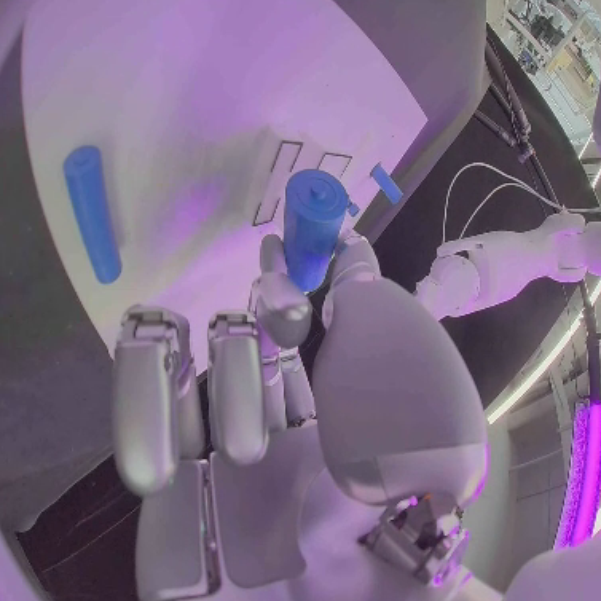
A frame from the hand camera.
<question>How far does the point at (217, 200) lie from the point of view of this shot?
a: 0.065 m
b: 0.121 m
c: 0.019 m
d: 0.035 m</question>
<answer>b</answer>
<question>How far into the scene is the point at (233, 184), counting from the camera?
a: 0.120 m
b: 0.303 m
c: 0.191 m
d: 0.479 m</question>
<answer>a</answer>
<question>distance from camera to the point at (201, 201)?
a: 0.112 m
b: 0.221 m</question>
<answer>a</answer>
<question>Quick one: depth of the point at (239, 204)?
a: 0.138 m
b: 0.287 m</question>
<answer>a</answer>
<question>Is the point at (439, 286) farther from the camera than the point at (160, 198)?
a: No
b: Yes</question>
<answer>b</answer>
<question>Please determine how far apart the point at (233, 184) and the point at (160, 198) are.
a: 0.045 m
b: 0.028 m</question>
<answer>a</answer>
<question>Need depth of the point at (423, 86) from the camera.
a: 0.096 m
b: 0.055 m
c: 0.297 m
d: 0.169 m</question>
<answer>d</answer>
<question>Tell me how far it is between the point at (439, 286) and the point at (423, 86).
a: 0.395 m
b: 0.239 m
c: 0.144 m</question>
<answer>b</answer>
